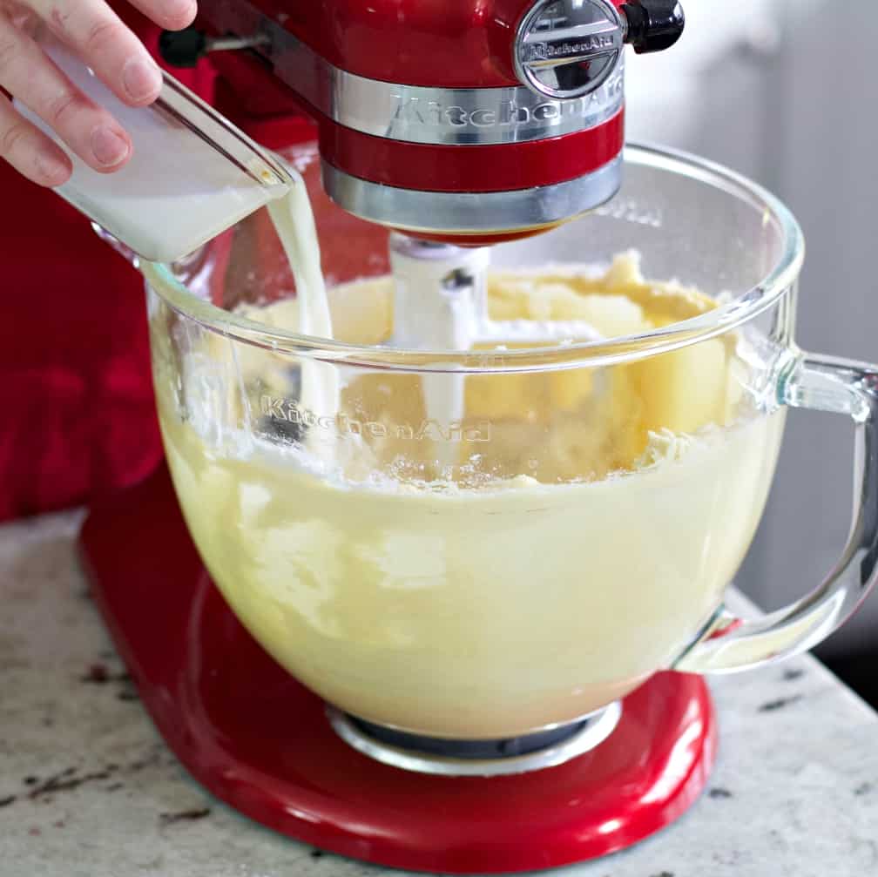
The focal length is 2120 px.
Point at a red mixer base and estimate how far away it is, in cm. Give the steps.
Position in the image: (331, 776)
Opposite edges: (107, 623), (651, 833)
Size in the image = sqrt((651 - 107)^2 + (833 - 623)^2) = 583 px
Physical size ≈ 23.0 cm
Depth = focal length * physical size / size in the image = 2120 * 23.0 / 583 = 83.6 cm
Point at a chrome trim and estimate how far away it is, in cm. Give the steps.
Position in the image: (472, 203)
Opposite edges: (333, 200), (617, 190)
Size in the image = sqrt((617 - 333)^2 + (200 - 190)^2) = 284 px
Physical size ≈ 9.8 cm
Depth = focal length * physical size / size in the image = 2120 * 9.8 / 284 = 73.2 cm
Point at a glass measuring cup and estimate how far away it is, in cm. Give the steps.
Position in the image: (166, 171)
Opposite edges: (16, 104), (253, 210)
Size in the image = sqrt((253 - 16)^2 + (210 - 104)^2) = 260 px
Physical size ≈ 9.3 cm
Depth = focal length * physical size / size in the image = 2120 * 9.3 / 260 = 75.8 cm
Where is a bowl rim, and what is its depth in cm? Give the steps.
Position in the image: (534, 354)
Opposite edges: (181, 313), (802, 259)
Size in the image = sqrt((802 - 181)^2 + (313 - 259)^2) = 623 px
Physical size ≈ 21.5 cm
Depth = focal length * physical size / size in the image = 2120 * 21.5 / 623 = 73.2 cm
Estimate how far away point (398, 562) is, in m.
0.746
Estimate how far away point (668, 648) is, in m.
0.795
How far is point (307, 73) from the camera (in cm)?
75.8
